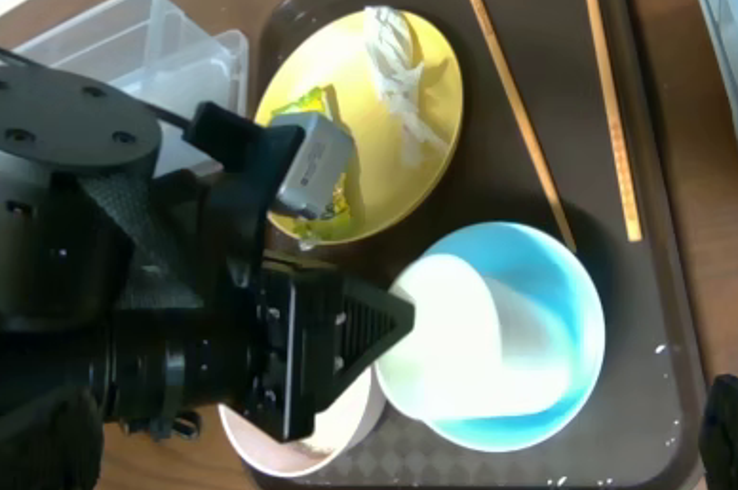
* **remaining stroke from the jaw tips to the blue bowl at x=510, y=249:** 8.9 inches.
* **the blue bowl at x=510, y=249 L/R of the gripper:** Right.
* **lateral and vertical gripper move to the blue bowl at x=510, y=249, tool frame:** Right by 2.6 inches, then down by 3.5 inches.
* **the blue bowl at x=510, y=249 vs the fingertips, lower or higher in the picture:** Higher.
